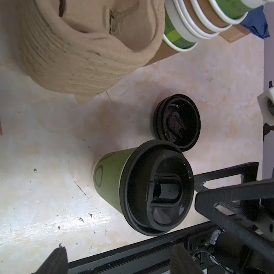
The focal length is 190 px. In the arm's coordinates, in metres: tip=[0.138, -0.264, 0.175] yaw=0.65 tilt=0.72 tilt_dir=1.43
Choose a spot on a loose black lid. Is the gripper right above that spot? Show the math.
Loose black lid: at (178, 121)
Where the gripper would land: (47, 198)
Gap right in the image ≈ 0.216 m
Gap up in the image ≈ 0.109 m
Image right, in the arm's axes = (cos(yaw), sin(yaw)) = (cos(0.65), sin(0.65)) = (0.796, 0.605)
Image up, in the arm's axes = (-sin(yaw), cos(yaw)) = (-0.605, 0.796)
Move = gap right · image right + gap up · image up = 0.216 · (0.796, 0.605) + 0.109 · (-0.605, 0.796) = (0.106, 0.217) m
Target = tip + move = (0.138, -0.264) + (0.106, 0.217) = (0.244, -0.047) m
Distance to move = √(0.106² + 0.217²) = 0.242 m
Lined up (within 0.02 m)? 0.242 ≥ 0.02, so no
